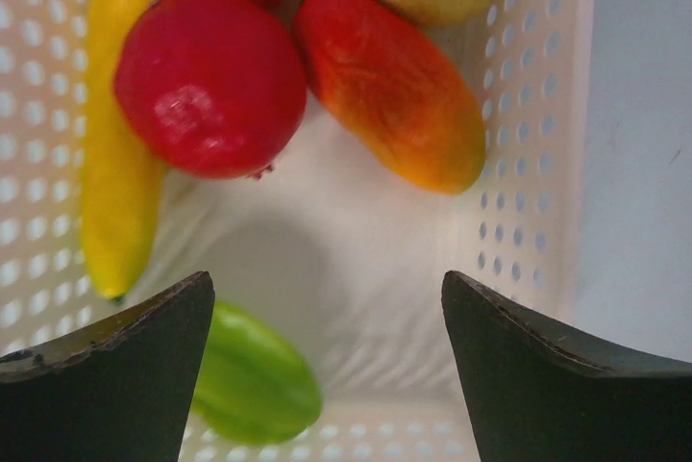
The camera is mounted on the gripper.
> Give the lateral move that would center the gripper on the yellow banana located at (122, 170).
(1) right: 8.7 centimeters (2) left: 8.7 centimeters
(2) left: 8.7 centimeters
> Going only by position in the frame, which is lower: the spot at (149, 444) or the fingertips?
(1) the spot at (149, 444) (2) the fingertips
(1) the spot at (149, 444)
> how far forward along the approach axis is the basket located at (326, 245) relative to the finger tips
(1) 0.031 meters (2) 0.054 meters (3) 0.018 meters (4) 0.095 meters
(2) 0.054 meters
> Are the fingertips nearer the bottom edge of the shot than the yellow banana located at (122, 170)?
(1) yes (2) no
(1) yes
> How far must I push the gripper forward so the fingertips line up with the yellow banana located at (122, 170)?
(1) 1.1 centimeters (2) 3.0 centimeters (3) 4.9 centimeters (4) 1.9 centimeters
(3) 4.9 centimeters
